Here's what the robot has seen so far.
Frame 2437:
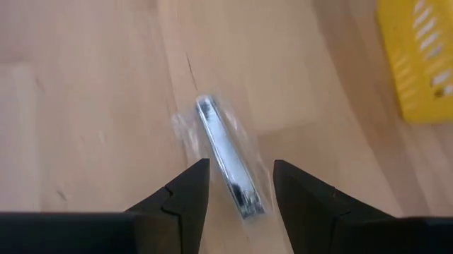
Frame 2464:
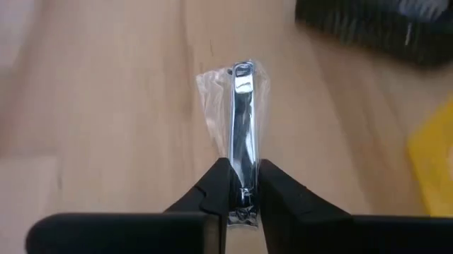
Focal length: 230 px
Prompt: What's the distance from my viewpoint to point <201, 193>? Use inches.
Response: 3

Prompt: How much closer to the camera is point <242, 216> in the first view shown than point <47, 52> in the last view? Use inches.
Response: 2

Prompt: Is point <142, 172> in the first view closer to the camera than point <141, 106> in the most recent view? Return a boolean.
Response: true

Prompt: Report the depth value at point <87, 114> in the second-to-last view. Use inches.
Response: 6

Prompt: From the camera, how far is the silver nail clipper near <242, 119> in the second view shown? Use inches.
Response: 4

